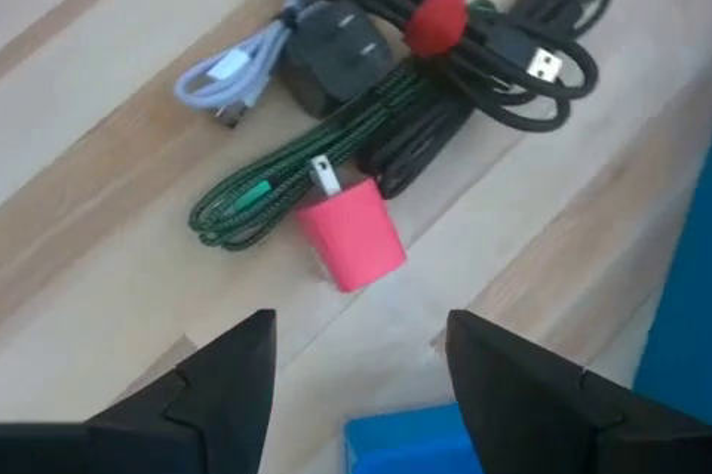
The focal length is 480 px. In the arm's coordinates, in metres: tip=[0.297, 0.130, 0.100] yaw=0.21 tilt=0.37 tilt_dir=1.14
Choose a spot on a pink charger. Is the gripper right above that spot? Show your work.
Pink charger: pixel (350, 233)
Spot straight below the gripper: (283, 271)
Gap right in the image ≈ 0.022 m
Gap up in the image ≈ 0.019 m
Image right, in the arm's axes = (cos(yaw), sin(yaw)) = (cos(0.21), sin(0.21)) = (0.978, 0.208)
Image up, in the arm's axes = (-sin(yaw), cos(yaw)) = (-0.208, 0.978)
Move = gap right * image right + gap up * image up = 0.022 * (0.978, 0.208) + 0.019 * (-0.208, 0.978) = (0.018, 0.023) m
Goal = tip + move = (0.297, 0.130) + (0.018, 0.023) = (0.315, 0.153) m
Distance to move = sqrt(0.018^2 + 0.023^2) = 0.029 m
Lined up (within 0.02 m)? 0.029 >= 0.02, so no
